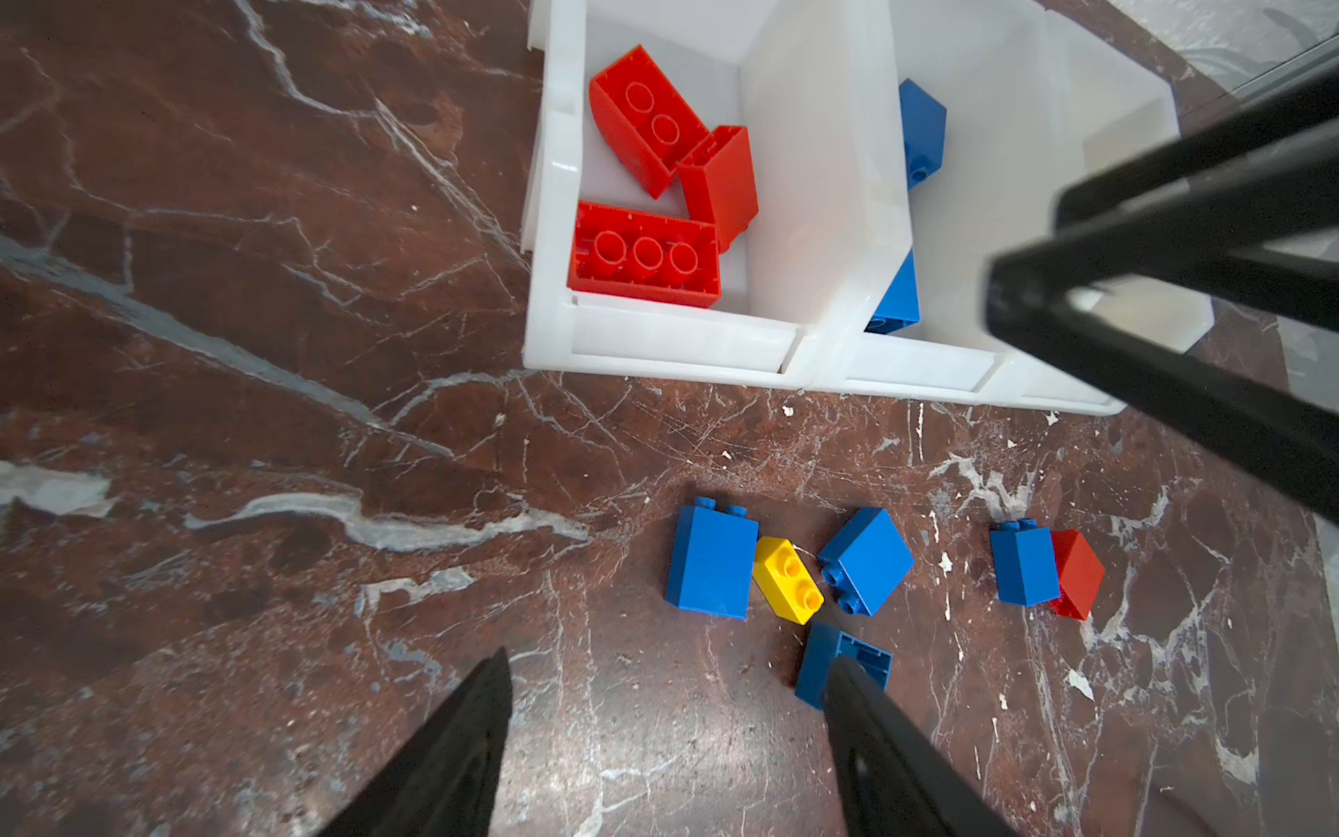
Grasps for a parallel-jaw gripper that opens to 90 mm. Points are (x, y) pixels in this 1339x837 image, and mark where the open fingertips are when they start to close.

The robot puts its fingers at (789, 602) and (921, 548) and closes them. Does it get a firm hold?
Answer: No

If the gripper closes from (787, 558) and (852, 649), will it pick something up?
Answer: No

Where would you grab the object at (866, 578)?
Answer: [[816, 504], [894, 617]]

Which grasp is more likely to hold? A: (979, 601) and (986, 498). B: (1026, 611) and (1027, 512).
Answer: B

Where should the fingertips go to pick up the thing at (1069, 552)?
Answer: [[1039, 616], [1041, 521]]

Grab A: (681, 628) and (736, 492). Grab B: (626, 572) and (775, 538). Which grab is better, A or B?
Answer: A

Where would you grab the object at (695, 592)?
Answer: [[700, 651], [712, 466]]

